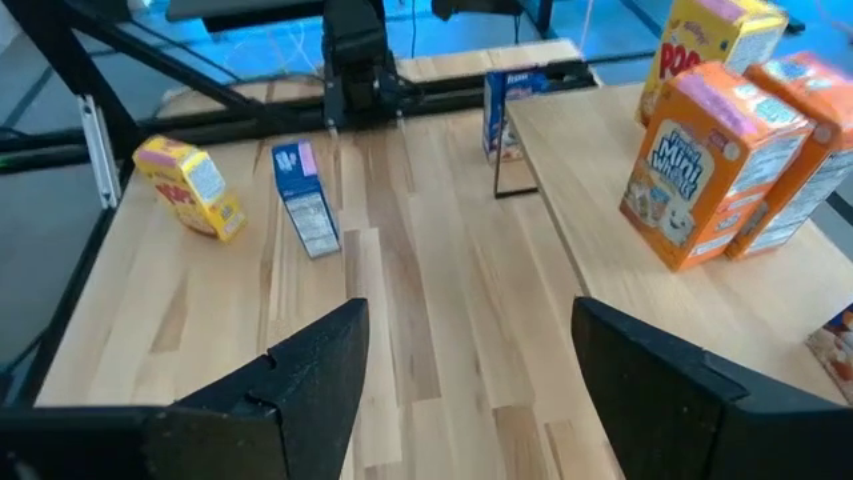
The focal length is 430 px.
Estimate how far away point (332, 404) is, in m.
0.079
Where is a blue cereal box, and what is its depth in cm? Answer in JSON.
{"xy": [295, 166], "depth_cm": 45.3}
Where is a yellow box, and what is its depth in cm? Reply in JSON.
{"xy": [727, 31], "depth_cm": 31.0}
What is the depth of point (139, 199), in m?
0.610
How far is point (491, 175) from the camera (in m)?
0.608
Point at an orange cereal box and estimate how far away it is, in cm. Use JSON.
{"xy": [816, 88], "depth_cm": 24.7}
